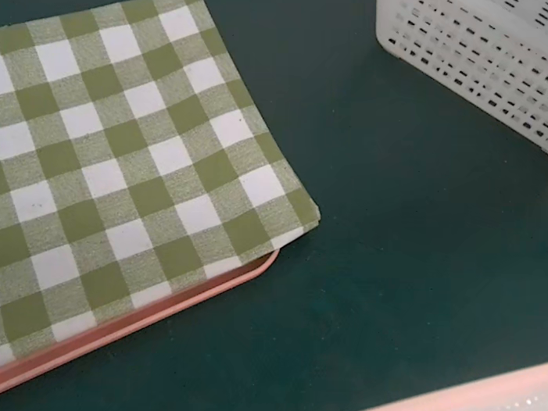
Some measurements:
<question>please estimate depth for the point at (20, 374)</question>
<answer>About 28.6 centimeters from the camera.</answer>
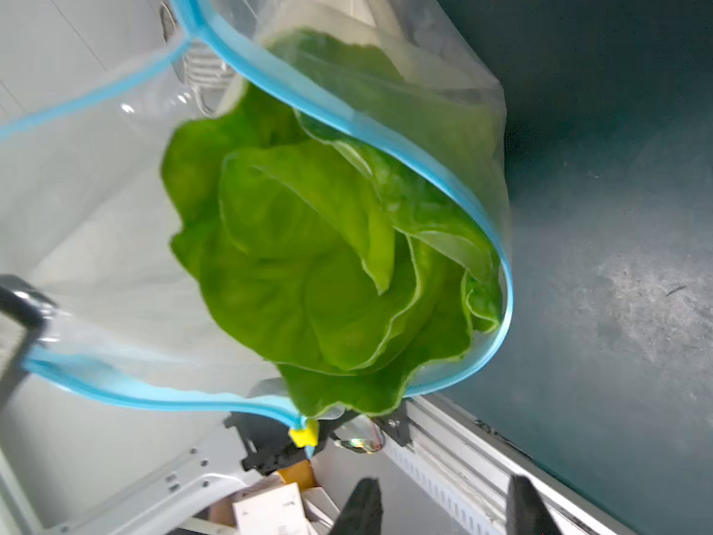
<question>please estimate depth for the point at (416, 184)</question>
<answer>About 11.7 centimeters from the camera.</answer>
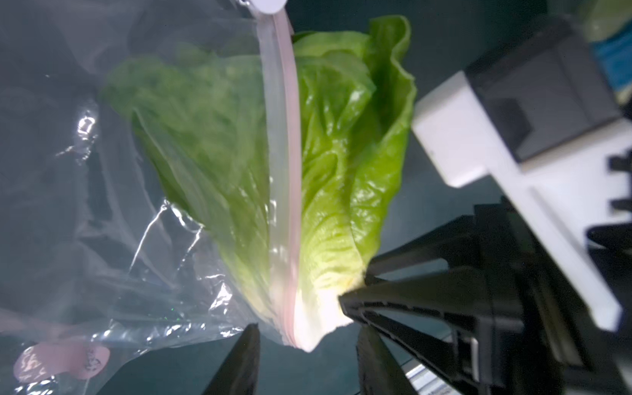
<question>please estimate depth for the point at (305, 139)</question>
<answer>About 9.8 centimeters from the camera.</answer>
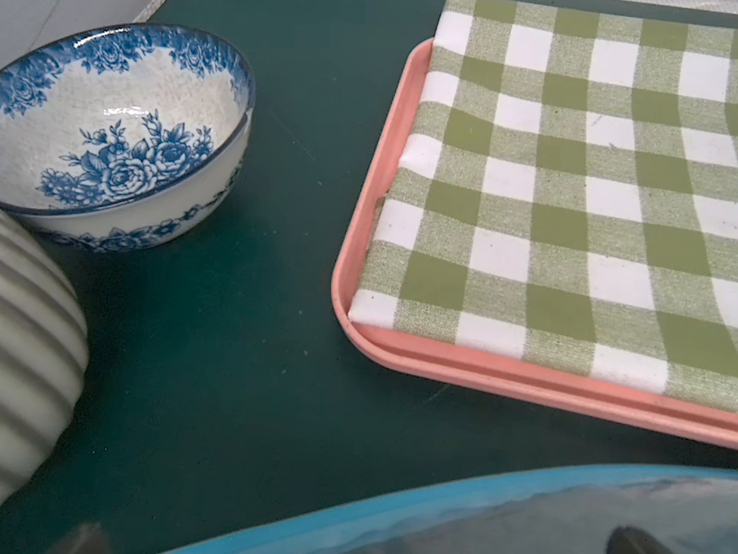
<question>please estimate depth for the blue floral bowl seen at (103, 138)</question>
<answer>About 24.6 centimeters from the camera.</answer>
